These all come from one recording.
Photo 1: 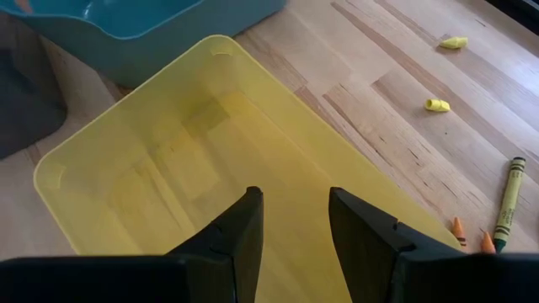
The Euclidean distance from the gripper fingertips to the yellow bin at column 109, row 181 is 226 millimeters.
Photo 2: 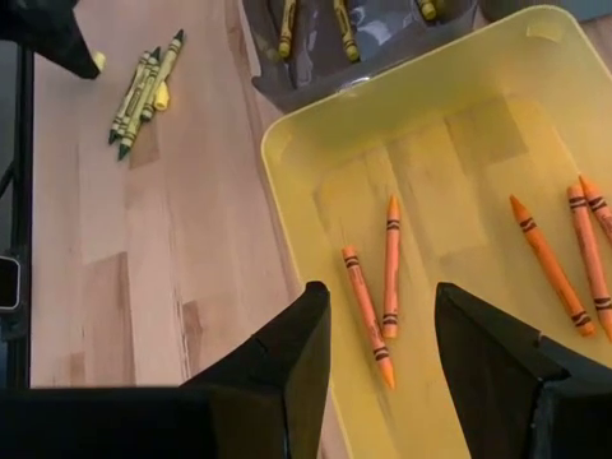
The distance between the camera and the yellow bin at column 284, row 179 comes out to 262 millimeters.
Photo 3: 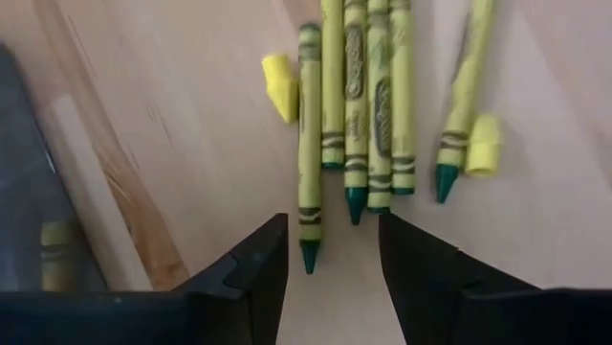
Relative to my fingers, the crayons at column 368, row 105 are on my right.
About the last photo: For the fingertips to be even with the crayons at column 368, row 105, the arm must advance 22 millimeters.
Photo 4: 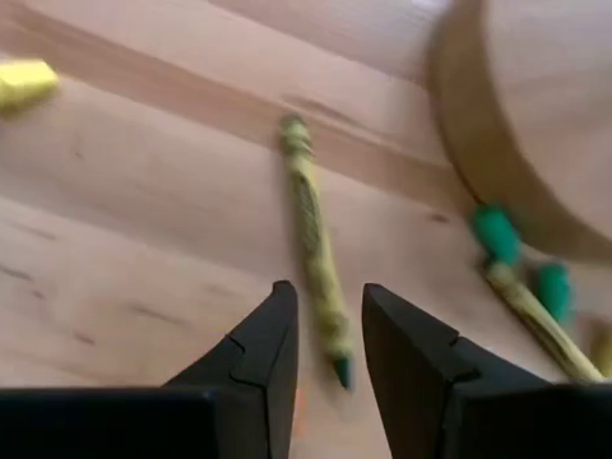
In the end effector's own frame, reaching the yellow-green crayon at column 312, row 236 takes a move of 5 millimeters left, 3 millimeters up and 38 millimeters forward.
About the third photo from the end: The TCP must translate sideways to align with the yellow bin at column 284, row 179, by 52 millimeters left.
